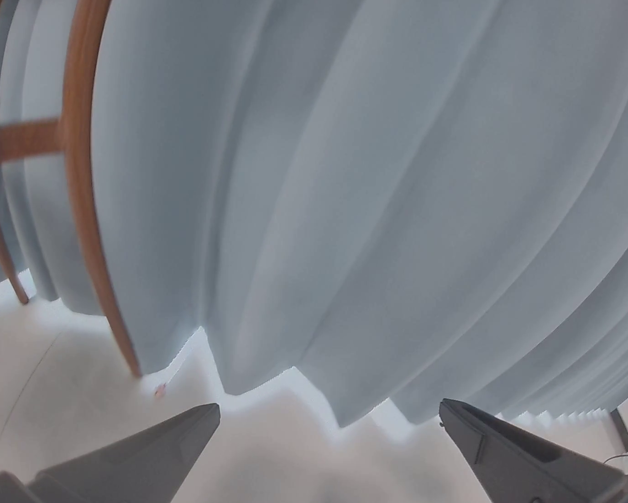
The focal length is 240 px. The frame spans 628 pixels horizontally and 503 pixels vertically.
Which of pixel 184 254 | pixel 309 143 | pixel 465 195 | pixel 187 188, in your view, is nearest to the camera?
pixel 309 143

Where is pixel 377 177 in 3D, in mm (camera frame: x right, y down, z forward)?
(61, -73, 226)

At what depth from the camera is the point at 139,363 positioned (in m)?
0.298

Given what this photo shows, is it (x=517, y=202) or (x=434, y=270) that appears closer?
(x=517, y=202)

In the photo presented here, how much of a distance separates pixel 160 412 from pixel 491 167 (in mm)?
554

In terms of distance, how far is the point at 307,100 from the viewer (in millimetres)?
155

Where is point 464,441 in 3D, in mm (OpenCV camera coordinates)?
(54, 66, 57)

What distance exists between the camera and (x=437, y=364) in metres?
0.350

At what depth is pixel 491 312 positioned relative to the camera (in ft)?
0.946

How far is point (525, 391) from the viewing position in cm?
33.4

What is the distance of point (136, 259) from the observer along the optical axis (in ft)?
0.744

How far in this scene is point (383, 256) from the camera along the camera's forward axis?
28.1 centimetres

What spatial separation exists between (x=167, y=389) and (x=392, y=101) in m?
0.503

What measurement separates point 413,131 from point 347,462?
51.0 centimetres

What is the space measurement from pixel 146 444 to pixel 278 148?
197 millimetres

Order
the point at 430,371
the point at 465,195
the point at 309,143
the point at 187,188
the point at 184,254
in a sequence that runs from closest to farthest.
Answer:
the point at 309,143
the point at 465,195
the point at 187,188
the point at 184,254
the point at 430,371

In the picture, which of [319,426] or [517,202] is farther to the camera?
[319,426]

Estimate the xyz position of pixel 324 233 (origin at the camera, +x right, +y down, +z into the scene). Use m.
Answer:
(0.010, -0.017, 0.229)

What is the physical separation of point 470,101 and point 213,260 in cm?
36.8

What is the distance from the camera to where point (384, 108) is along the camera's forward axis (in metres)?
0.172

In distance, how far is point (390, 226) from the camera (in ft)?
0.888

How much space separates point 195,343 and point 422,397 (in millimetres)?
463
